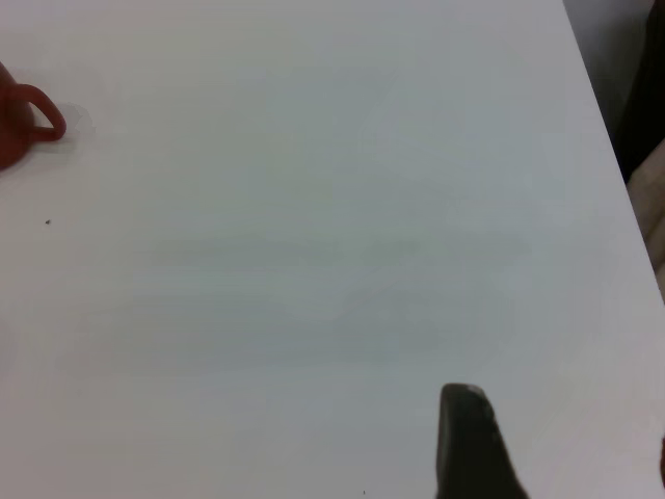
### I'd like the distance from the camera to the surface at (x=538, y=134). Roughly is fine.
22 in

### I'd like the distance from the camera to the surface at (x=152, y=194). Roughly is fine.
21 in

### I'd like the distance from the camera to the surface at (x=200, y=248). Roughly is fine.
20 in

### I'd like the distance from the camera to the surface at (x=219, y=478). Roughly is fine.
16 in

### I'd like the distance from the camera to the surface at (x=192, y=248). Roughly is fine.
20 in

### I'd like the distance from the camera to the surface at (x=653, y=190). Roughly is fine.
30 in

